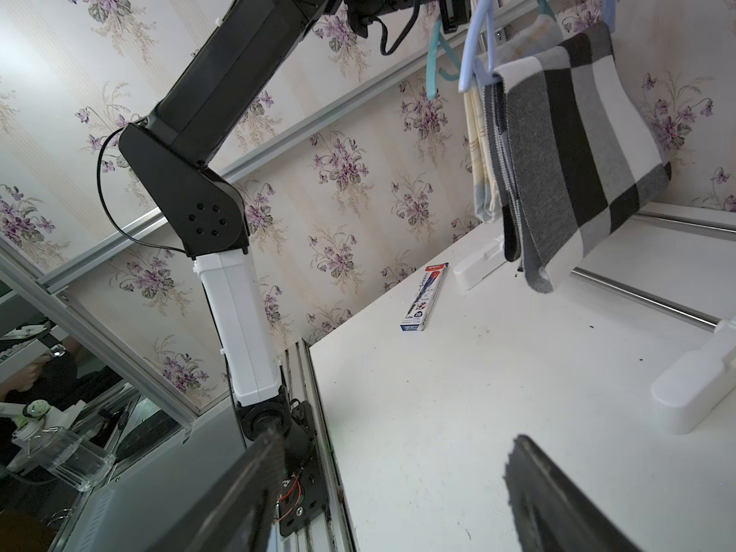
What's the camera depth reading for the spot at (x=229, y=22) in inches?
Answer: Depth: 11 inches.
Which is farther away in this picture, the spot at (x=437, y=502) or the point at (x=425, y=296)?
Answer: It would be the point at (x=425, y=296).
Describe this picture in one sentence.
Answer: A black and white robot arm stands beside a white tabletop holding a small narrow package and a rack, with folded checked cloths on hangers above and floral wallpaper behind.
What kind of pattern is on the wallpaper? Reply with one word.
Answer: Floral
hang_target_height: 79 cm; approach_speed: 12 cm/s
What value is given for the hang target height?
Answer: The hang target height is 79 cm.
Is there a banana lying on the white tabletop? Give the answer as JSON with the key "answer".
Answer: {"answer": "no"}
